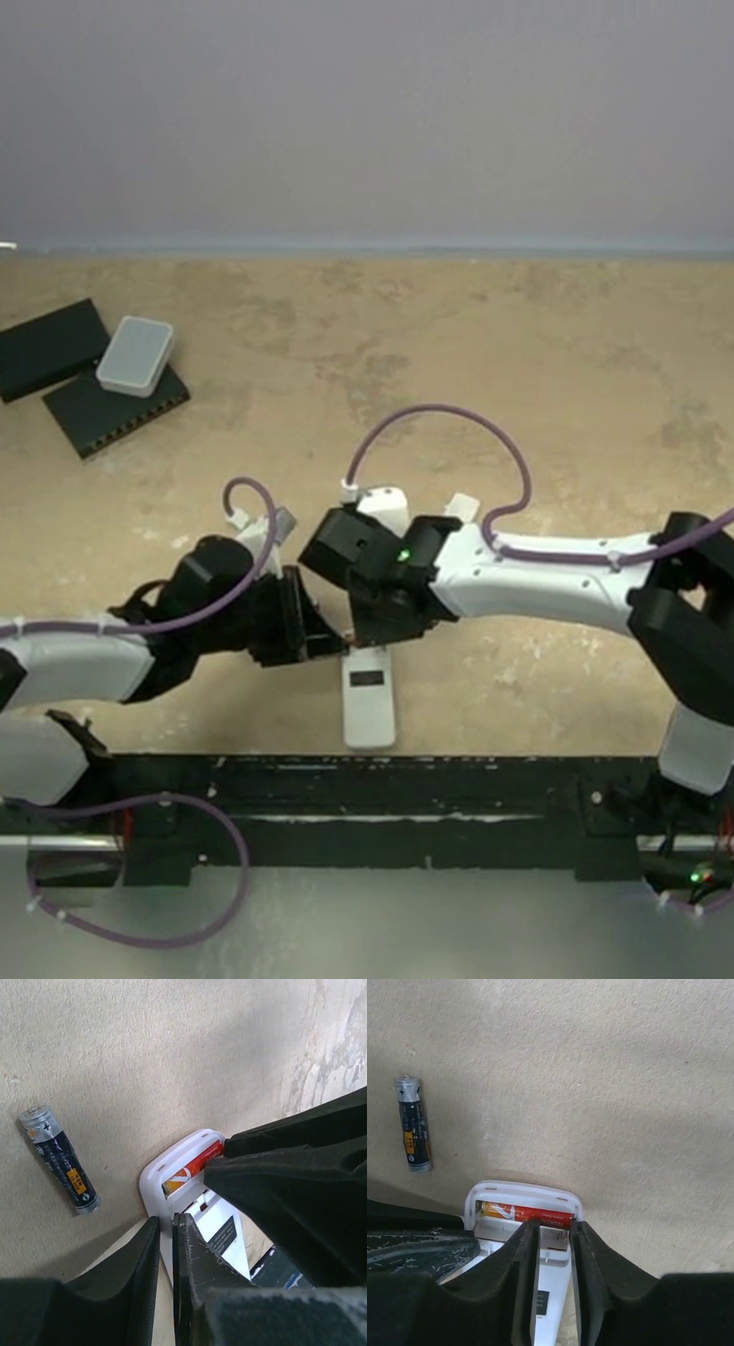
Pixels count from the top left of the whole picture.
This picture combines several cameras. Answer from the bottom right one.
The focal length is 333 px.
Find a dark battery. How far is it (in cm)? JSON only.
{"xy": [413, 1124], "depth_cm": 14.1}
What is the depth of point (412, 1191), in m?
0.165
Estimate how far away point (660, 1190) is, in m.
0.157
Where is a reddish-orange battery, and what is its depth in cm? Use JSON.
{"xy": [523, 1214], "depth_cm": 15.4}
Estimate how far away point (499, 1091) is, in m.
0.142
